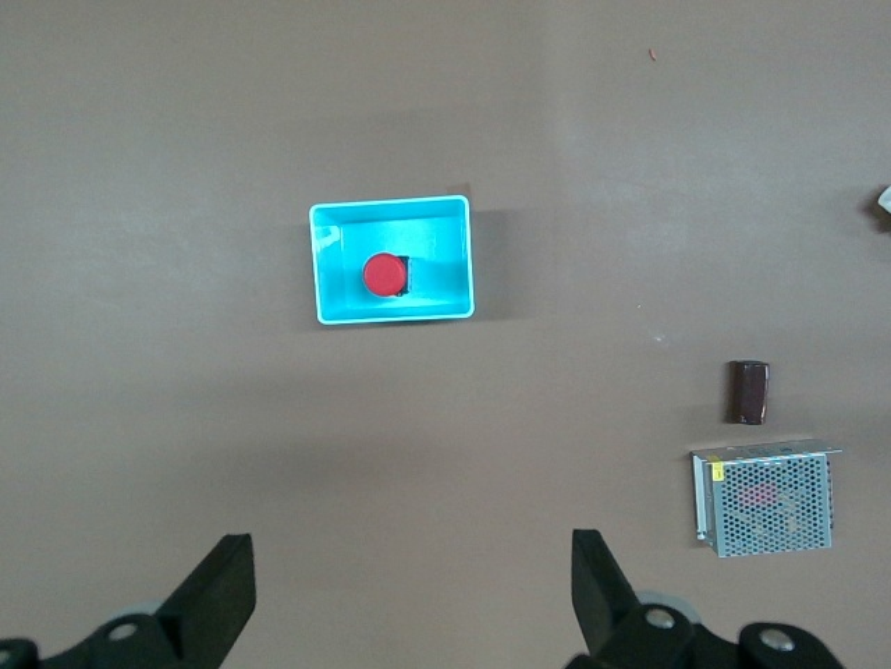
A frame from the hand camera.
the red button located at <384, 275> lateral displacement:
1.8 inches to the left
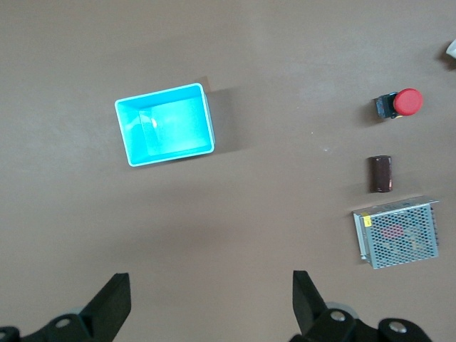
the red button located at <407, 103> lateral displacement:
10.6 inches to the right
